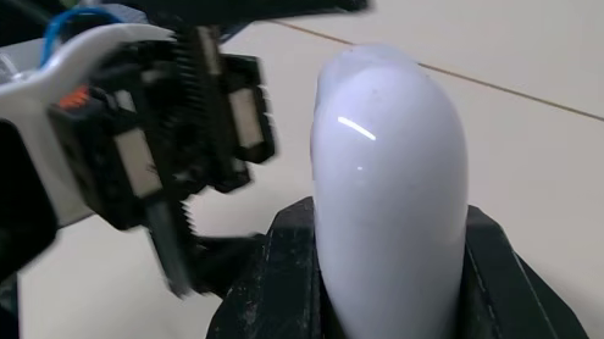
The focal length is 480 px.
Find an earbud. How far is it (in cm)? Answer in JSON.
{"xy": [388, 143], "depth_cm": 6.0}
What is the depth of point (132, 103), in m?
0.135
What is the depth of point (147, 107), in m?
0.137
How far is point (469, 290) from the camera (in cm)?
6.8
